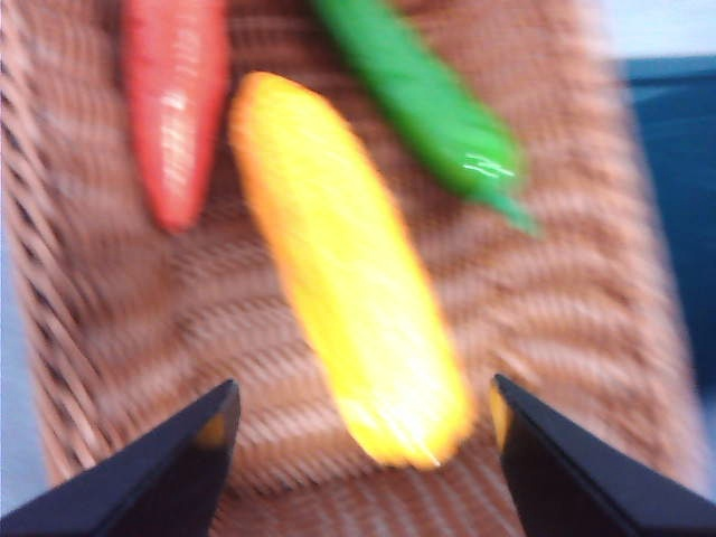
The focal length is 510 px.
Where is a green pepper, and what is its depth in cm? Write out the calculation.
Pixel: (451, 131)
Endpoints: (402, 135), (459, 80)
Size in the image = √((459 - 402)² + (135 - 80)²) = 79 px
Physical size ≈ 3.1 cm
Depth = focal length · physical size / size in the image = 510 · 3.1 / 79 = 20.0 cm
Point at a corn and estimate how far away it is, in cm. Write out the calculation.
Pixel: (354, 279)
Endpoints: (288, 295), (408, 240)
Size in the image = √((408 - 288)² + (295 - 240)²) = 132 px
Physical size ≈ 4.7 cm
Depth = focal length · physical size / size in the image = 510 · 4.7 / 132 = 18.2 cm
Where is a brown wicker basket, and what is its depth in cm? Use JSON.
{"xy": [142, 316], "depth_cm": 17.7}
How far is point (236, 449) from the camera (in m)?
0.202
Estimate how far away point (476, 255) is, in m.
0.228
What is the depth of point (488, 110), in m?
0.213
